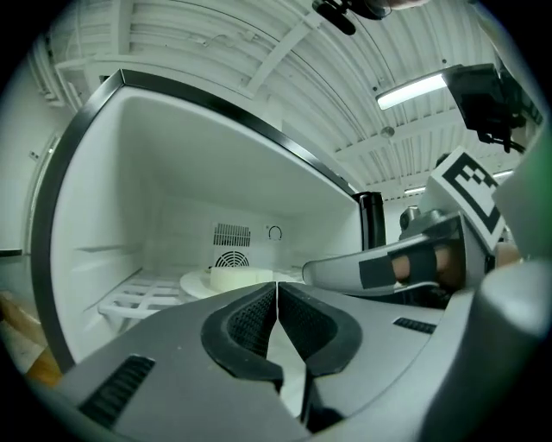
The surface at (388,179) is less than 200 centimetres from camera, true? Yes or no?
no

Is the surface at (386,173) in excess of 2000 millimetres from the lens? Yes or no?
yes

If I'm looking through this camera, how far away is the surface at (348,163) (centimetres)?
Its depth is about 329.6 centimetres.

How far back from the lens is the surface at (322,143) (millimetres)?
I'd say 2500 millimetres.

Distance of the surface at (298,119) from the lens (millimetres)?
The depth is 2026 millimetres.

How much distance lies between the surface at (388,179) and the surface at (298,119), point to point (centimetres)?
Somewhere around 416.5 centimetres.

